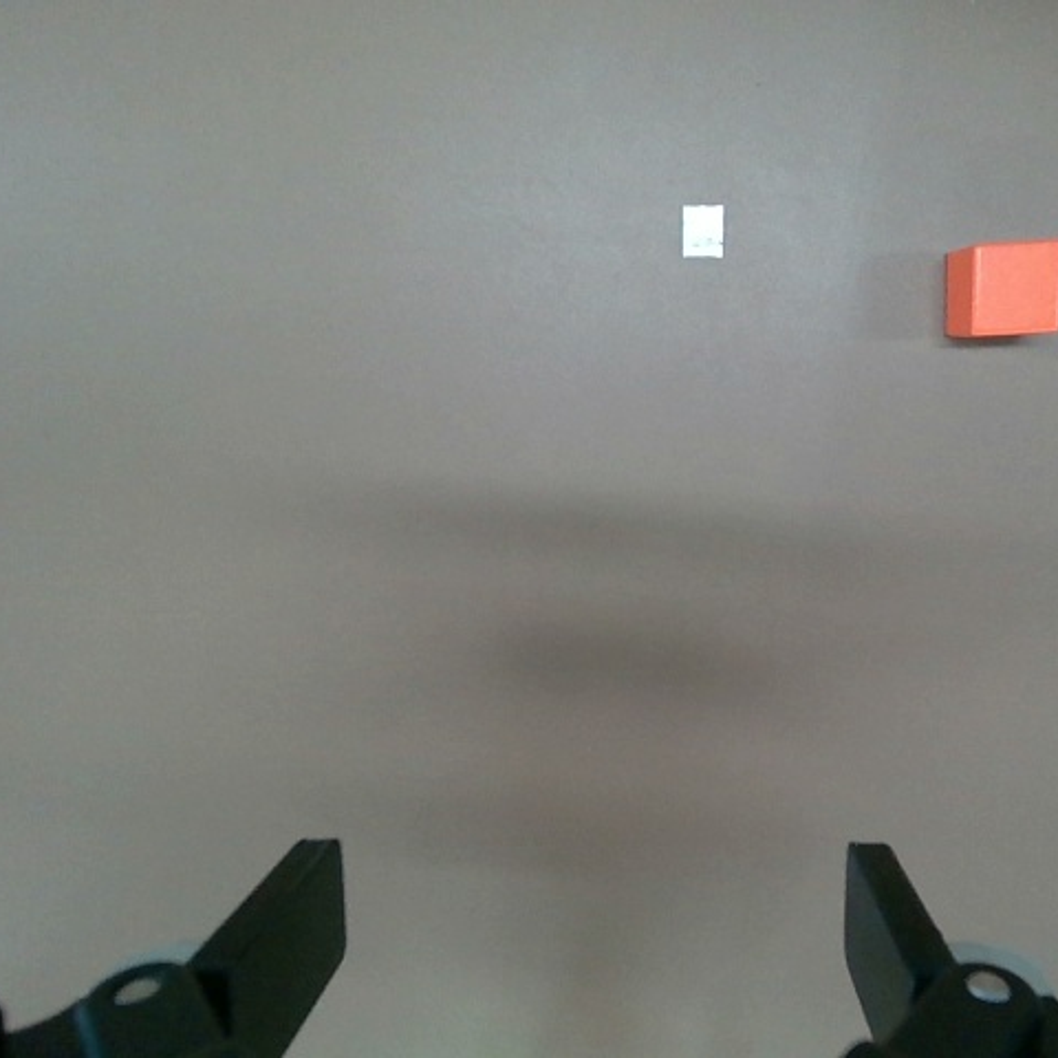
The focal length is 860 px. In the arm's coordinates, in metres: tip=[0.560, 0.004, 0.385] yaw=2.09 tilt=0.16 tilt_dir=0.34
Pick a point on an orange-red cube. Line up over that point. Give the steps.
Orange-red cube: at (1003, 285)
Where the gripper would land: (650, 487)
Gap right in the image ≈ 0.198 m
Gap up in the image ≈ 0.117 m
Image right, in the arm's axes = (cos(yaw), sin(yaw)) = (cos(2.09), sin(2.09)) = (-0.496, 0.868)
Image up, in the arm's axes = (-sin(yaw), cos(yaw)) = (-0.868, -0.496)
Move = gap right × image right + gap up × image up = 0.198 × (-0.496, 0.868) + 0.117 × (-0.868, -0.496) = (-0.200, 0.114) m
Goal = tip + move = (0.560, 0.004) + (-0.200, 0.114) = (0.360, 0.118) m
Length of the move = √((-0.200)² + 0.114²) = 0.230 m
Lined up before the move (within 0.02 m)? 0.230 ≥ 0.02, so no
